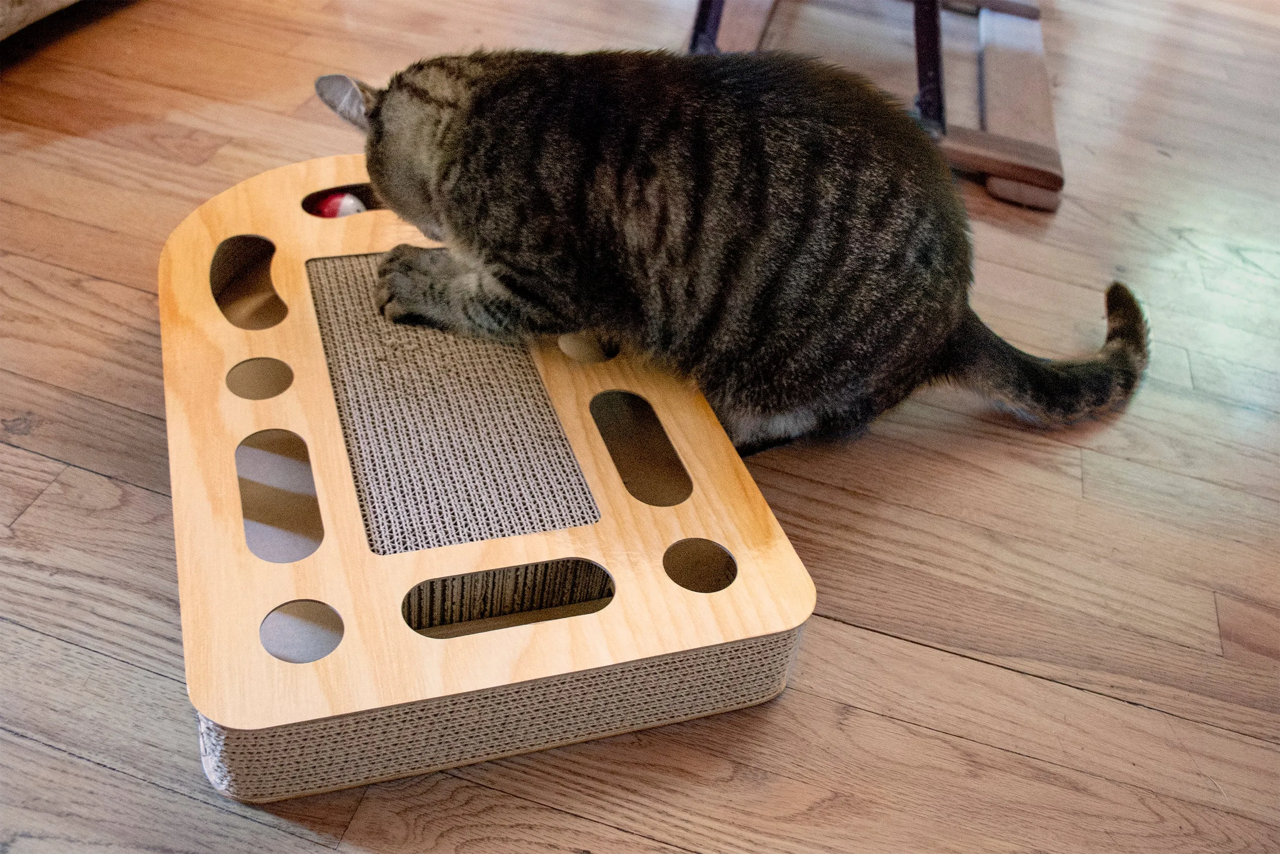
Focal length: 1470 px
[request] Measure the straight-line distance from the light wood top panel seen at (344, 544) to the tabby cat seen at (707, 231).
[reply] ~239 mm
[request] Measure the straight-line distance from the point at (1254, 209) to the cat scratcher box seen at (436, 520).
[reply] ~730 mm
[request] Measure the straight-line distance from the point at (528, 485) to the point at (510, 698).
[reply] ~117 mm
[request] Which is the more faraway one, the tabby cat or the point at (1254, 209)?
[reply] Probably the point at (1254, 209).
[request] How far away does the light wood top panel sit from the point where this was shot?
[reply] Roughly 665 mm.
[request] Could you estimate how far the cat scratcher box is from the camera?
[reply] It's roughly 685 mm from the lens.
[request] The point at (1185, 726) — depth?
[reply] 714 mm from the camera.
